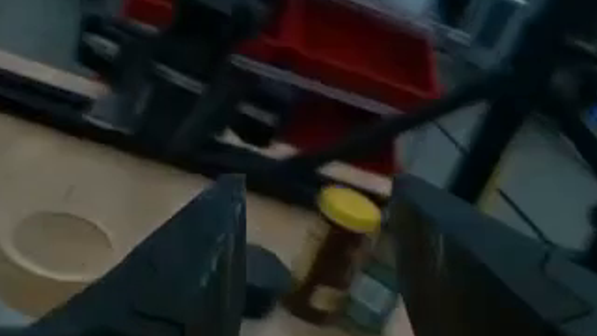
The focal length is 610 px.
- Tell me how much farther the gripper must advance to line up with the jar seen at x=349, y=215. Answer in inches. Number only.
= 12
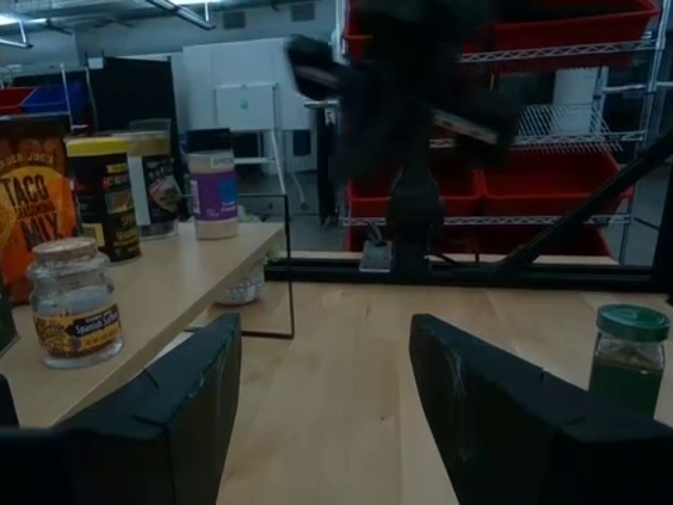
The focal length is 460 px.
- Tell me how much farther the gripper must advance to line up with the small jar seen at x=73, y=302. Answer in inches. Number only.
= 4
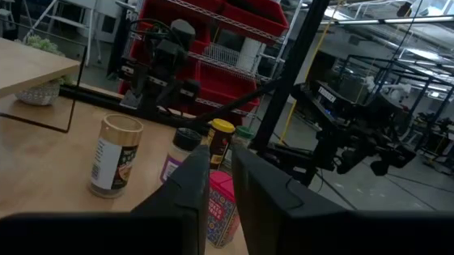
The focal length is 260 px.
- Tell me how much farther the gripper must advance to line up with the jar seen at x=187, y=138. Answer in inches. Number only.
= 11
